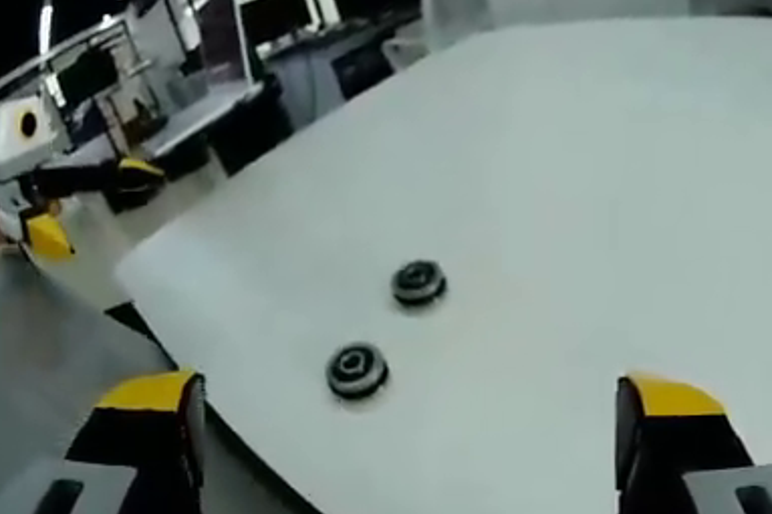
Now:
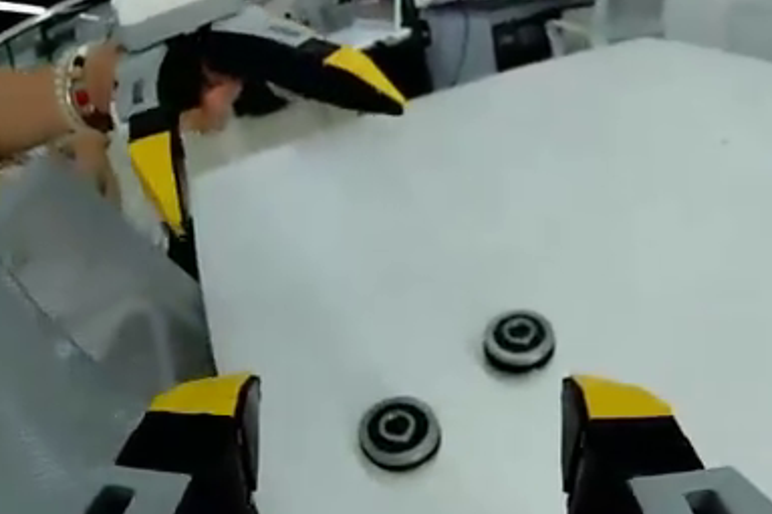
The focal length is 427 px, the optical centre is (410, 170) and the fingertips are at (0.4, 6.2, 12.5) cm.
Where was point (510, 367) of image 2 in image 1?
[416, 301]
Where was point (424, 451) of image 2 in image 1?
[377, 375]
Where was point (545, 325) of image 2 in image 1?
[433, 265]
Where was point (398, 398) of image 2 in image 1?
[348, 344]
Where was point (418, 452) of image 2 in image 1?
[372, 377]
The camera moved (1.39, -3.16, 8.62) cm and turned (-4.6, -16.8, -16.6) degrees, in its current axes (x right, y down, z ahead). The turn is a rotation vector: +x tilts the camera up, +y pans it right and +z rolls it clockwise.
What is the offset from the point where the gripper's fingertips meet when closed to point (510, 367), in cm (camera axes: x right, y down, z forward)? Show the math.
Same point in image 1: (416, 301)
Lens distortion: too large to triangulate
Estimated depth ≈ 22.1 cm
Right of the camera ≈ 5.7 cm
Down from the camera ≈ 11.3 cm
From the fingertips = (right, down, depth) − fingertips = (5.7, 11.3, 22.1) − (0.4, 6.2, 12.5) = (5.3, 5.1, 9.6) cm
Would the fingertips close on that exact spot? no
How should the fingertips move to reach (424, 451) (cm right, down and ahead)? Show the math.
Same point in image 1: (377, 375)
Lens distortion: too large to triangulate
Estimated depth ≈ 17.7 cm
Right of the camera ≈ 0.7 cm
Down from the camera ≈ 13.9 cm
From the fingertips = (right, down, depth) − fingertips = (0.7, 13.9, 17.7) − (0.4, 6.2, 12.5) = (0.3, 7.7, 5.2) cm
Would the fingertips close on that exact spot? no
